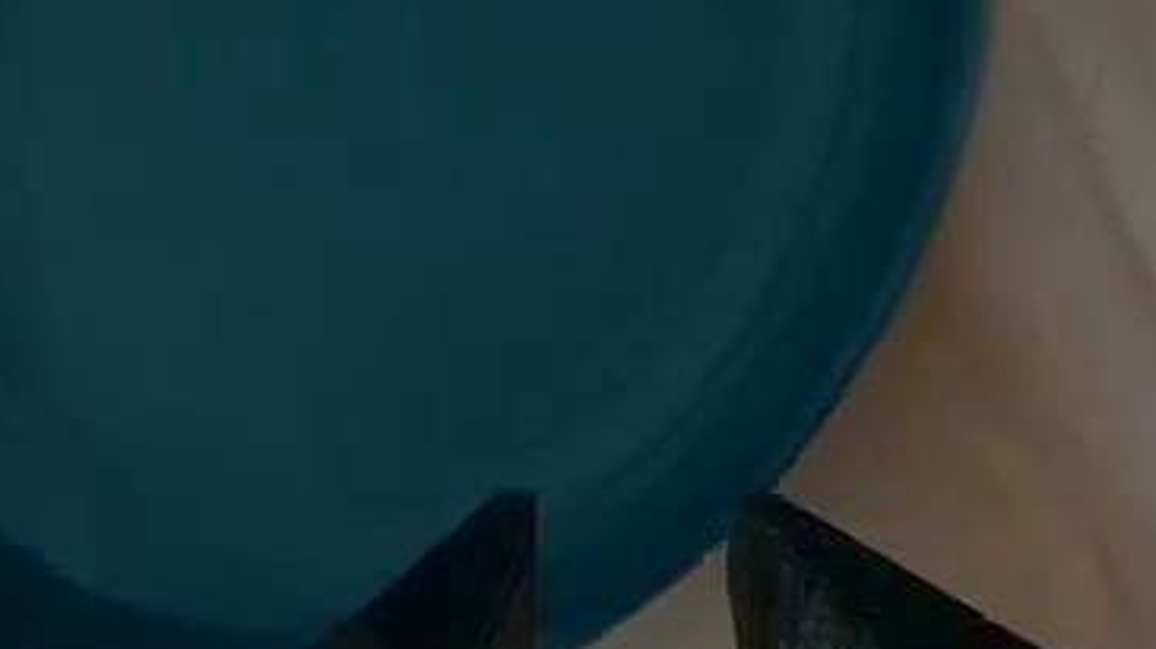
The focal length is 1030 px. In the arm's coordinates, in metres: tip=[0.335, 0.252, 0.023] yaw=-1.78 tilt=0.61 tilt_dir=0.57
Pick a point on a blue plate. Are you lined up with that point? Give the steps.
Blue plate: pixel (330, 137)
Spot straight below the gripper: (693, 532)
Gap right in the image ≈ -0.053 m
Gap up in the image ≈ 0.054 m
Image right, in the arm's axes = (cos(yaw), sin(yaw)) = (cos(-1.78), sin(-1.78)) = (-0.208, -0.978)
Image up, in the arm's axes = (-sin(yaw), cos(yaw)) = (0.978, -0.208)
Move = gap right × image right + gap up × image up = -0.053 × (-0.208, -0.978) + 0.054 × (0.978, -0.208) = (0.064, 0.041) m
Goal = tip + move = (0.335, 0.252) + (0.064, 0.041) = (0.399, 0.293) m
Distance to move = √(0.064² + 0.041²) = 0.076 m
Lined up (within 0.02 m)? 0.076 ≥ 0.02, so no
